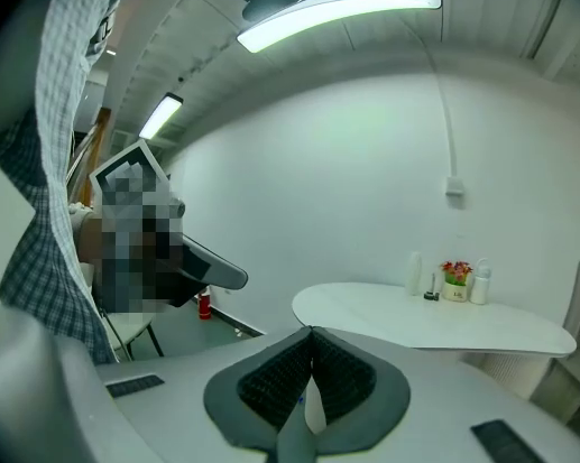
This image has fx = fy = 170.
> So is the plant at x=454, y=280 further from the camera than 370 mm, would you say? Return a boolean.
true
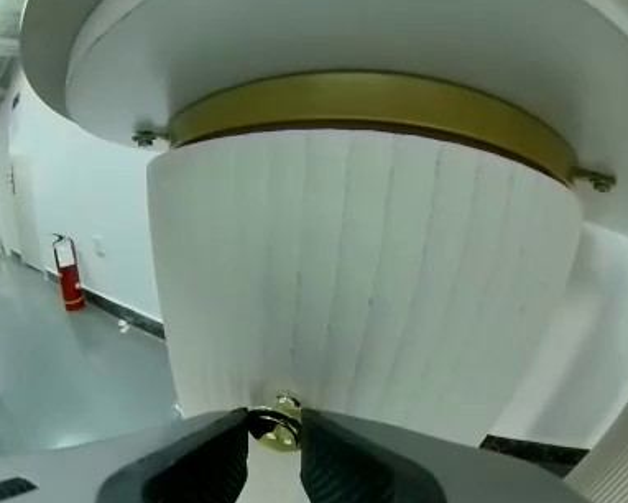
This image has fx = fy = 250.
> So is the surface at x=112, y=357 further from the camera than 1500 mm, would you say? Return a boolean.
false
